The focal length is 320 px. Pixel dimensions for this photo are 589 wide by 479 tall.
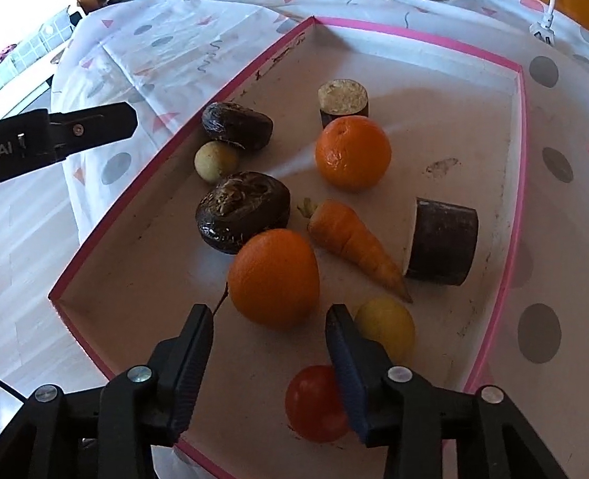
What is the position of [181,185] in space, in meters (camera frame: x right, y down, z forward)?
(-0.071, -0.034, 0.194)

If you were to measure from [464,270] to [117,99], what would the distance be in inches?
13.29

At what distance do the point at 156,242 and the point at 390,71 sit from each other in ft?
0.698

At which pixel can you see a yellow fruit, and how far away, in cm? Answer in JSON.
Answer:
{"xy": [389, 325], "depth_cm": 11.6}

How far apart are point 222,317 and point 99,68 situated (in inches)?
16.05

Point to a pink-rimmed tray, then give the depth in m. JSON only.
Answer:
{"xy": [518, 153], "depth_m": 0.144}

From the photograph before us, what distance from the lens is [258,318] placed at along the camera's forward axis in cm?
12.3

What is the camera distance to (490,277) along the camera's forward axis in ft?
0.414

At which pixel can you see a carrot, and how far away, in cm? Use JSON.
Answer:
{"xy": [352, 240], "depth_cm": 14.2}

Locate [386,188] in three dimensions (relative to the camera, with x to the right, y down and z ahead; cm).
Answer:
(5.1, -2.7, 17.1)

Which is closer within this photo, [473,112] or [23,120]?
[23,120]

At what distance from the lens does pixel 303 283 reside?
12.1 cm

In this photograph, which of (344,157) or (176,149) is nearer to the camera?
(344,157)

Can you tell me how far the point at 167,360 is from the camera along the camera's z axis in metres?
0.080

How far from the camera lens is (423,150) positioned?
0.595 ft

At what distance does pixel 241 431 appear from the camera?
122mm

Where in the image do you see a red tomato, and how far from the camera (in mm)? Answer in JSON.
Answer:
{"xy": [313, 403], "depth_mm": 104}

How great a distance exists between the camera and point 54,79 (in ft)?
1.250

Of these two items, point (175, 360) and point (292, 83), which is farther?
point (292, 83)

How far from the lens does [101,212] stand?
206 mm

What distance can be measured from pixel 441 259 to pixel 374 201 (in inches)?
2.38
